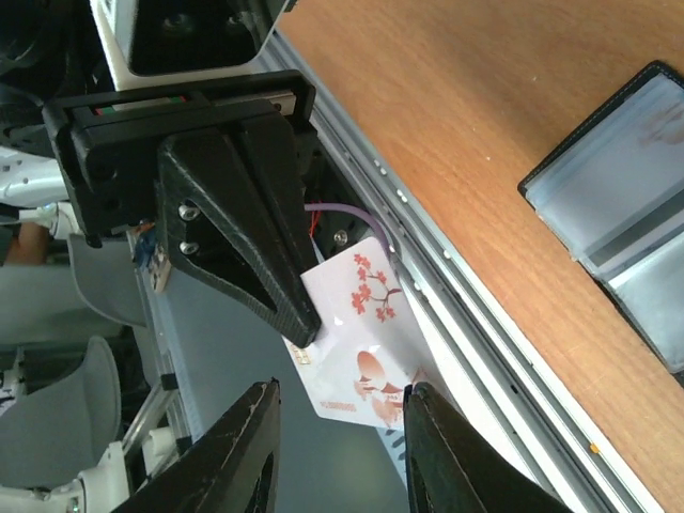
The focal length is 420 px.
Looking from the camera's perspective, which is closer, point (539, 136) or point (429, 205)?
point (539, 136)

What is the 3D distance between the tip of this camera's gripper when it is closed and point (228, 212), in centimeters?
7.2

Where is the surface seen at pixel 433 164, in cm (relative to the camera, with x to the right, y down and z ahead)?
(7.9, -7.5, 35.1)

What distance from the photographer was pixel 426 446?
0.249 feet

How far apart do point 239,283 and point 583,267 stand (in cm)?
21.3

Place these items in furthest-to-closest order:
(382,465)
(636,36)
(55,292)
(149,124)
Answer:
1. (55,292)
2. (382,465)
3. (636,36)
4. (149,124)

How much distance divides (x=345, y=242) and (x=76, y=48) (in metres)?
0.270

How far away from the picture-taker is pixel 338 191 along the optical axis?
0.423 metres

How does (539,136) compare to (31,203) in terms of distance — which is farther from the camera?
(31,203)

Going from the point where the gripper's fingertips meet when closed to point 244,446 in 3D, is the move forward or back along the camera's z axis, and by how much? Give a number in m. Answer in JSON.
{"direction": "back", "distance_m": 0.028}

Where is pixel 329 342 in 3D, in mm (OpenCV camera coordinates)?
(-3, 29, 136)

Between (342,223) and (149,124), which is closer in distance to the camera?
(149,124)

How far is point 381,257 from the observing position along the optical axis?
0.102 meters

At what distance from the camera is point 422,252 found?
1.195 feet

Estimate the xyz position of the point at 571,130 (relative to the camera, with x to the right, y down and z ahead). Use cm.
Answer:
(15.1, -7.9, 27.0)

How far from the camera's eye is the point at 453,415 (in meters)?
0.074

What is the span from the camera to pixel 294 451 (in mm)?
470

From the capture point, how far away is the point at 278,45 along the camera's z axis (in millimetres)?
538

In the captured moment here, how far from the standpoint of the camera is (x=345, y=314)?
12.3 cm

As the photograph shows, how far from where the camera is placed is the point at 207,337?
64.9 cm

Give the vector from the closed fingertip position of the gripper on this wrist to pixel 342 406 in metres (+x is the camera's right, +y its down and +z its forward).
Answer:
(0.001, 0.018, 0.047)

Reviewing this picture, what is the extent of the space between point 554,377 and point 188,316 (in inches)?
23.16

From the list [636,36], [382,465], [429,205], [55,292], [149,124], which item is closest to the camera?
[149,124]

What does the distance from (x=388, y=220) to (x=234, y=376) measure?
33.6 cm

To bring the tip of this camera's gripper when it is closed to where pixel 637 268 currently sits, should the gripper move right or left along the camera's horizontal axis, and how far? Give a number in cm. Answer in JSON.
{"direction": "right", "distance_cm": 16.5}

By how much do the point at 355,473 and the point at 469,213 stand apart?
267 millimetres

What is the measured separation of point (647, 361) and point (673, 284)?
4.7 centimetres
